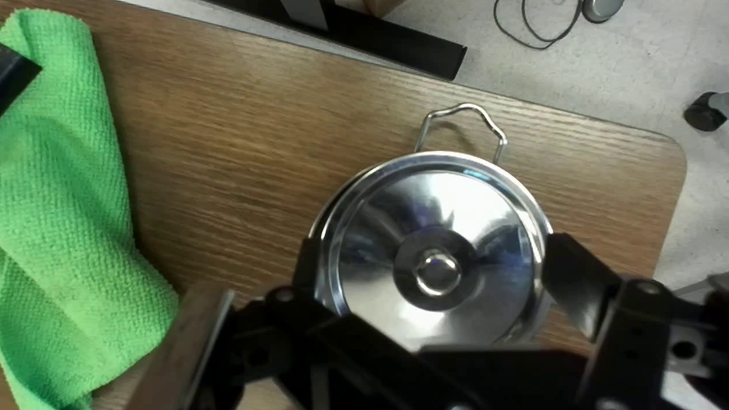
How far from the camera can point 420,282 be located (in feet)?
0.608

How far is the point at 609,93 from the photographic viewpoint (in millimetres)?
878

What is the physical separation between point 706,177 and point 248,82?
1.020 meters

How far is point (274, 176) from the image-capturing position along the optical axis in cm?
21.2

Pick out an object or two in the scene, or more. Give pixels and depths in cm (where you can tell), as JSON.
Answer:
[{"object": "round shiny silver metal lid", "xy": [436, 234], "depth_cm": 18.3}, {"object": "small silver metal knob", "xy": [438, 274]}]

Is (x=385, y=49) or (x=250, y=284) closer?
(x=250, y=284)

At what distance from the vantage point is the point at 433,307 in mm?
186

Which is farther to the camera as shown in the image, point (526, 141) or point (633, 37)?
point (633, 37)

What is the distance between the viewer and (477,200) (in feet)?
0.584

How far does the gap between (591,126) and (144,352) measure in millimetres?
237

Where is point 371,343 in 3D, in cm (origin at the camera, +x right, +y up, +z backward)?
(0.1, -2.9, -8.8)

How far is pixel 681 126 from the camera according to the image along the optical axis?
87.4cm

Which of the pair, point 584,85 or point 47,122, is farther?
point 584,85

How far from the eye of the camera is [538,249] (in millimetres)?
176

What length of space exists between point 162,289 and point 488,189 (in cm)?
15.7

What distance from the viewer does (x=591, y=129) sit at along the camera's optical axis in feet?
0.659

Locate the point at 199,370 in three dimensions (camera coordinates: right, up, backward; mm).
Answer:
(-33, -33, -84)

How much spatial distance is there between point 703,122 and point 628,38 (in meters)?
0.224
